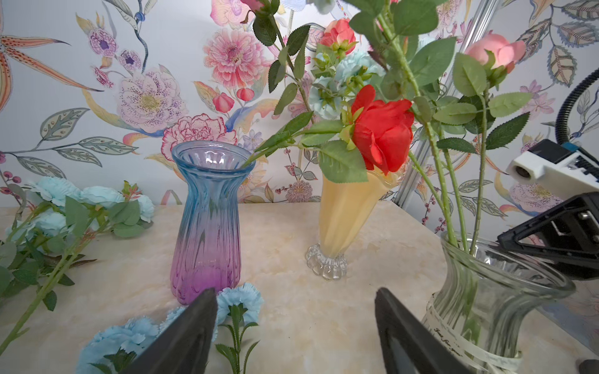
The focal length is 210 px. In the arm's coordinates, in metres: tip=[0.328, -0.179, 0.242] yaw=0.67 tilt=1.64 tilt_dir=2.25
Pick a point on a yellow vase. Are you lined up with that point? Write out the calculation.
Yellow vase: at (346, 210)
Spot straight below the gripper: below the image
Error right in the image: about 0.105 m
Error up in the image: about 0.240 m
Image right, in the arm's axes = (cos(yaw), sin(yaw)) = (cos(0.67), sin(0.67)) = (0.784, 0.621)
Image up, in the arm's axes = (-sin(yaw), cos(yaw)) = (-0.621, 0.784)
Move = error right * image right + error up * image up = 0.105 * (0.784, 0.621) + 0.240 * (-0.621, 0.784) = (-0.067, 0.253) m
New position = tip + move = (0.328, -0.179) + (-0.067, 0.253) = (0.261, 0.074) m
Length of the move = sqrt((-0.067)^2 + 0.253^2) = 0.262 m
Lined up (within 0.02 m)? 0.262 >= 0.02, so no
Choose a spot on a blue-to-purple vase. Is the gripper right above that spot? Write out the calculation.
Blue-to-purple vase: at (207, 227)
Spot straight below the gripper: below the image
Error right in the image: about -0.096 m
Error up in the image: about 0.160 m
Image right, in the arm's axes = (cos(yaw), sin(yaw)) = (cos(0.67), sin(0.67)) = (0.784, 0.621)
Image up, in the arm's axes = (-sin(yaw), cos(yaw)) = (-0.621, 0.784)
Move = error right * image right + error up * image up = -0.096 * (0.784, 0.621) + 0.160 * (-0.621, 0.784) = (-0.175, 0.066) m
New position = tip + move = (0.328, -0.179) + (-0.175, 0.066) = (0.153, -0.113) m
Length of the move = sqrt((-0.175)^2 + 0.066^2) = 0.187 m
Lined up (within 0.02 m)? 0.187 >= 0.02, so no
